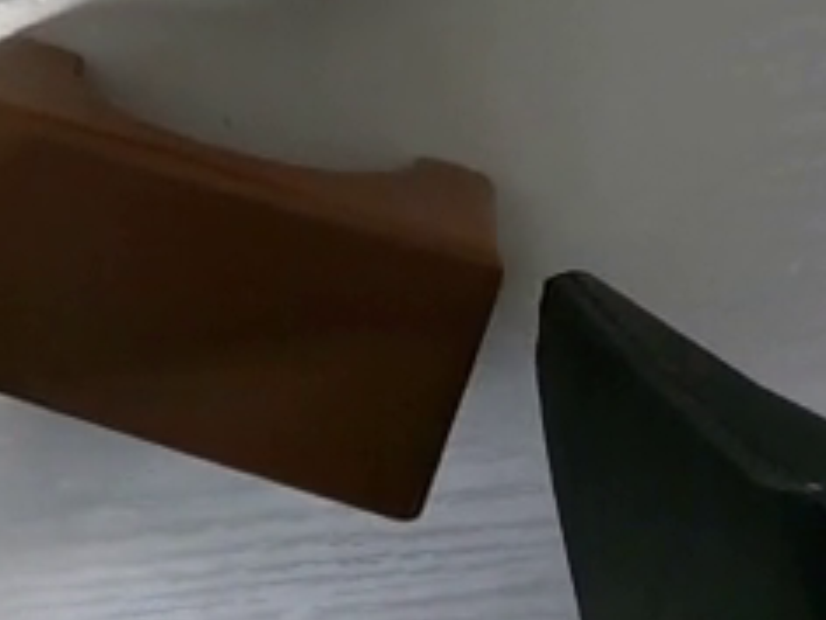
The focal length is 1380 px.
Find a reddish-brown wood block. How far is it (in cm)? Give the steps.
Location: (274, 320)
Edge pixels: (133, 435), (220, 147)
Apparent size = sqrt((220 - 133)**2 + (435 - 147)**2) = 301 px
Actual size ~ 3.0 cm
Depth = focal length * actual size / apparent size = 1380 * 3.0 / 301 = 13.8 cm
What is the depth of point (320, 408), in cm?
13.0
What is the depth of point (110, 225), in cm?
12.9
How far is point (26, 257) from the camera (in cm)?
13.1
